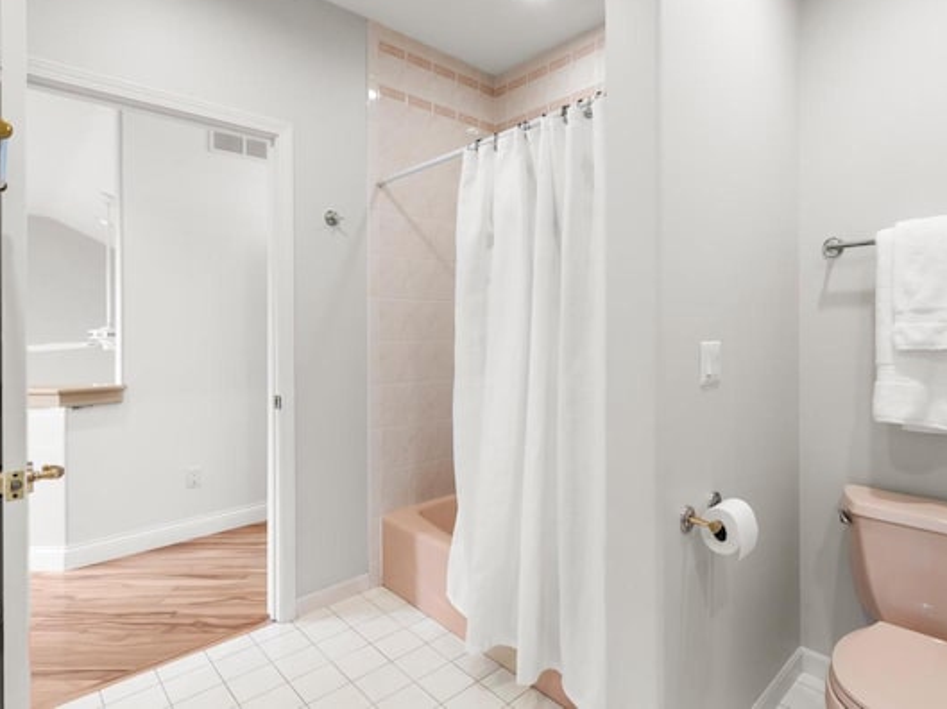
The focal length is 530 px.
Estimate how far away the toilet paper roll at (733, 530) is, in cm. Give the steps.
Endpoints: (735, 497), (735, 558)
Real size ≈ 13.9 cm
Apparent size = 558 - 497 = 61 px
Distance from the camera = focal length * real size / apparent size = 530 * 13.9 / 61 = 120.8 cm
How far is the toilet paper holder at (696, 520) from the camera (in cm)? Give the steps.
Endpoints: (718, 491), (718, 537)
Real size ≈ 10.7 cm
Apparent size = 537 - 491 = 46 px
Distance from the camera = focal length * real size / apparent size = 530 * 10.7 / 46 = 123.3 cm
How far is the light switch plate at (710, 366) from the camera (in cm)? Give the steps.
Endpoints: (710, 340), (710, 386)
Real size ≈ 11.6 cm
Apparent size = 386 - 340 = 46 px
Distance from the camera = focal length * real size / apparent size = 530 * 11.6 / 46 = 133.7 cm
